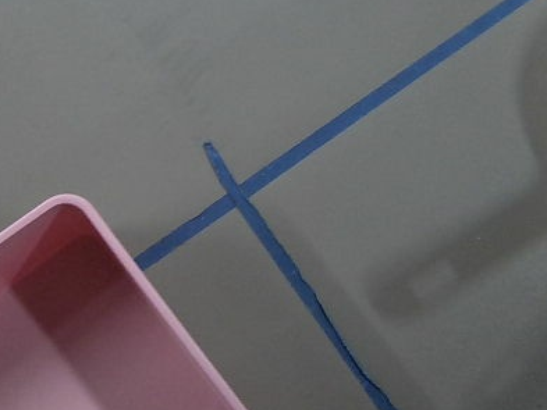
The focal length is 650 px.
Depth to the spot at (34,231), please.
29.9 centimeters.
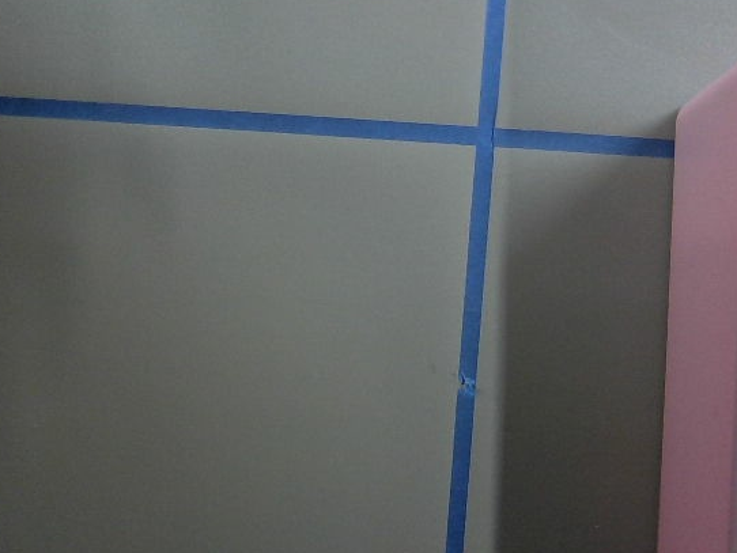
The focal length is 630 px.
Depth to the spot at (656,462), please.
33.8 centimeters.
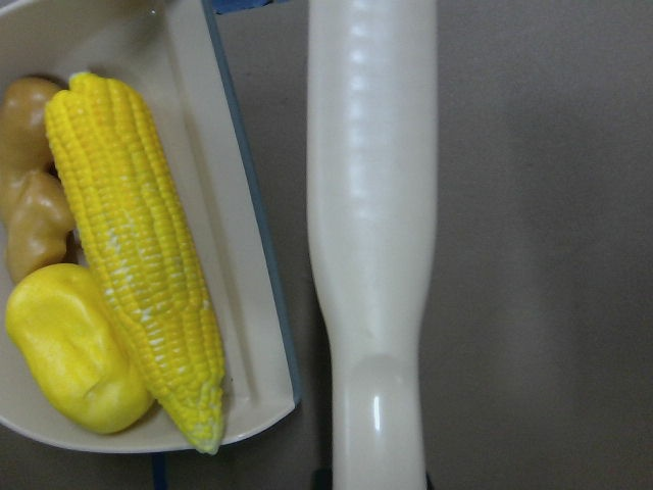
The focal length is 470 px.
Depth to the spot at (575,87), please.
24.2 centimeters.
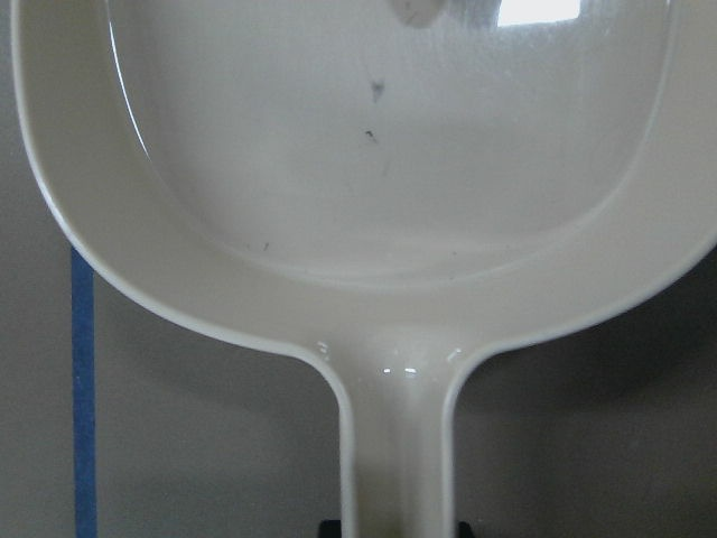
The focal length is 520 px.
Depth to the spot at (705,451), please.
19.3 centimeters.
